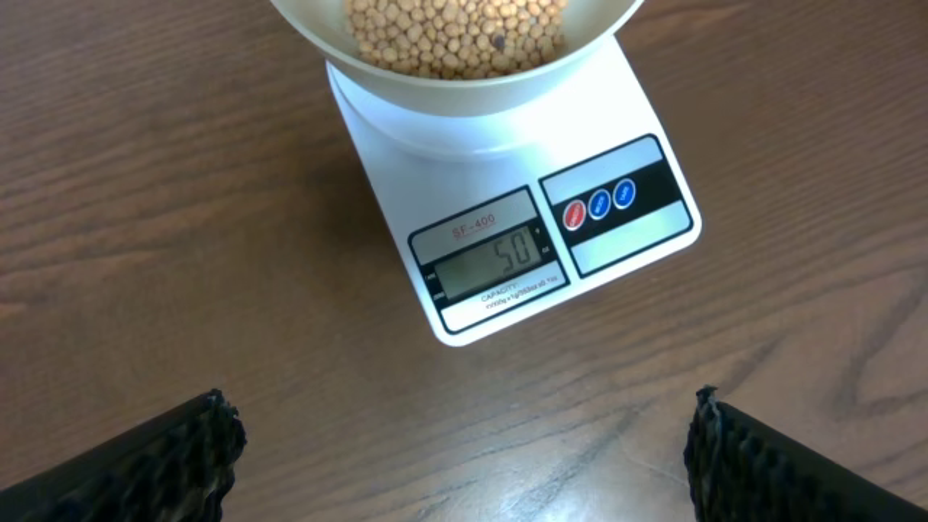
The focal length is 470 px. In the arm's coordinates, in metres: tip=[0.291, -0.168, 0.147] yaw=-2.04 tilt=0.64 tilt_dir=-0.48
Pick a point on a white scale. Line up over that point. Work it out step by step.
White scale: at (537, 202)
Where the gripper would land: (461, 380)
Gap right in the image ≈ 0.038 m
Gap up in the image ≈ 0.091 m
Image right, in the arm's axes = (cos(yaw), sin(yaw)) = (cos(-2.04), sin(-2.04)) = (-0.452, -0.892)
Image up, in the arm's axes = (-sin(yaw), cos(yaw)) = (0.892, -0.452)
Move = gap right × image right + gap up × image up = 0.038 × (-0.452, -0.892) + 0.091 × (0.892, -0.452) = (0.064, -0.075) m
New position = tip + move = (0.291, -0.168) + (0.064, -0.075) = (0.355, -0.243) m
Distance to move = √(0.064² + (-0.075)²) = 0.099 m
Already lined up (within 0.02 m)? 0.099 ≥ 0.02, so no
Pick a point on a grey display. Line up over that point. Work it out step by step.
Grey display: at (508, 254)
Where the gripper would land: (461, 380)
Gap right in the image ≈ 0.023 m
Gap up in the image ≈ 0.065 m
Image right, in the arm's axes = (cos(yaw), sin(yaw)) = (cos(-2.04), sin(-2.04)) = (-0.452, -0.892)
Image up, in the arm's axes = (-sin(yaw), cos(yaw)) = (0.892, -0.452)
Move = gap right × image right + gap up × image up = 0.023 × (-0.452, -0.892) + 0.065 × (0.892, -0.452) = (0.048, -0.050) m
New position = tip + move = (0.291, -0.168) + (0.048, -0.050) = (0.339, -0.218) m
Distance to move = √(0.048² + (-0.050)²) = 0.069 m
Already lined up (within 0.02 m)? 0.069 ≥ 0.02, so no
